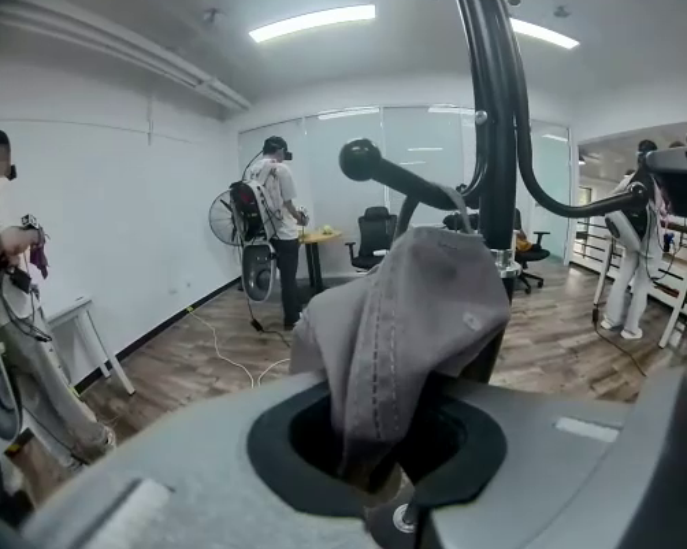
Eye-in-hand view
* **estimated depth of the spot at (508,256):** 0.15 metres
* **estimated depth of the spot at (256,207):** 1.42 metres
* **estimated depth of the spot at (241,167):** 2.89 metres
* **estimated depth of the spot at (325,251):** 3.05 metres
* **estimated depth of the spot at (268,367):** 1.42 metres
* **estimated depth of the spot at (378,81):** 2.19 metres
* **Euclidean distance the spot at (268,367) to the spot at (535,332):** 2.15 metres
